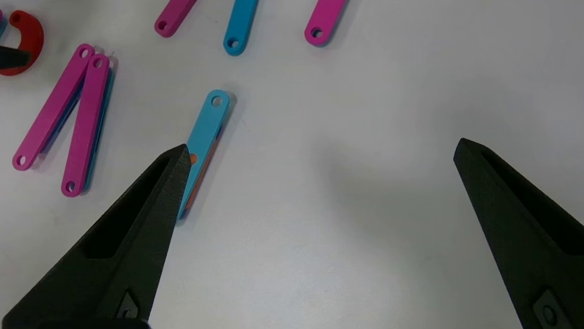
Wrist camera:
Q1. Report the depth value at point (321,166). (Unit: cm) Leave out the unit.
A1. 26.3

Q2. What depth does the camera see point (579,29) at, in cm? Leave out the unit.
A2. 24.1

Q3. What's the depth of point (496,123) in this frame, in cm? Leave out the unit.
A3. 24.2

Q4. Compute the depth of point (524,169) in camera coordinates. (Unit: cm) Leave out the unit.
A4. 23.2

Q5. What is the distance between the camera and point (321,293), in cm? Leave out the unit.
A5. 24.6

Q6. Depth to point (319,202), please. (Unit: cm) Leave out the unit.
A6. 25.8

